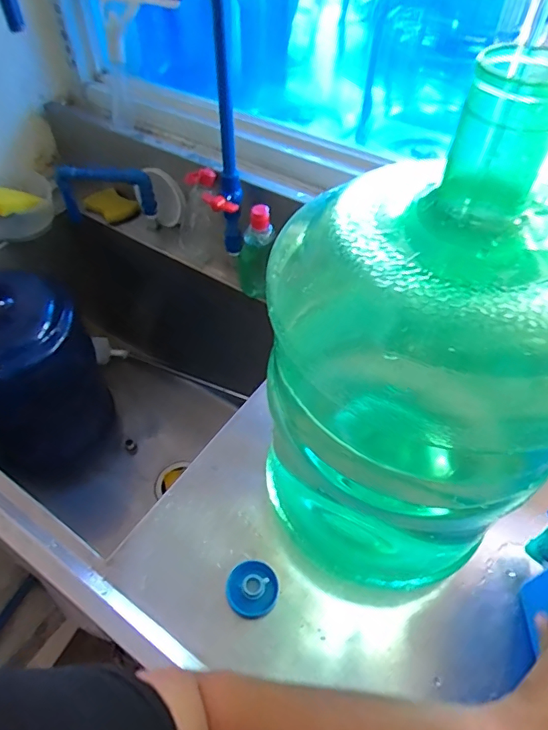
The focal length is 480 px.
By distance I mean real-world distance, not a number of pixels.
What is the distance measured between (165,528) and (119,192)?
2.243 feet

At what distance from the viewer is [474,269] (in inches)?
10.95

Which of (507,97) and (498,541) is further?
(498,541)

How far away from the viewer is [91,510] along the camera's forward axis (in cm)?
109.2

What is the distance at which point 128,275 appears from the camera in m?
1.098

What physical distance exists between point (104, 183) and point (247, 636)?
79.2 centimetres

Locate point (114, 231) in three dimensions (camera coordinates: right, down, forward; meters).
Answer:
(-0.332, -0.277, 1.000)

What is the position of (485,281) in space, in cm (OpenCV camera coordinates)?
(12.0, -4.7, 27.4)

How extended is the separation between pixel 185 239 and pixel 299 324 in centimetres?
61.8

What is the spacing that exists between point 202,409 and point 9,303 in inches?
28.41

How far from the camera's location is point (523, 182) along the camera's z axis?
10.77 inches

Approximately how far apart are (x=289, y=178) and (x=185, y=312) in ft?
1.560

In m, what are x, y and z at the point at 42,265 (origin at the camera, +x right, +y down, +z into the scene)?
(-0.455, -0.194, 0.941)

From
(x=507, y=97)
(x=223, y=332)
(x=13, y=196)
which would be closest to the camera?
(x=507, y=97)

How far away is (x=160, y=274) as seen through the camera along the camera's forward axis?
1133 millimetres

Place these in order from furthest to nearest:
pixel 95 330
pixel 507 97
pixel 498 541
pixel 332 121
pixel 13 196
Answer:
pixel 95 330, pixel 332 121, pixel 13 196, pixel 498 541, pixel 507 97

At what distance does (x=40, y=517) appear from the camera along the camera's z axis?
579mm

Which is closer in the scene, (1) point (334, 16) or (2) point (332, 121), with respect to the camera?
(2) point (332, 121)

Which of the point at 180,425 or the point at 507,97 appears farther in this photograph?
the point at 180,425

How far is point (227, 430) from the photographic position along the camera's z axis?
65.9cm

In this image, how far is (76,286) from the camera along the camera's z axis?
102.7 centimetres

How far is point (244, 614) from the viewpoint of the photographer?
51.4 centimetres

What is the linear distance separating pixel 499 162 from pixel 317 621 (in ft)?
1.527
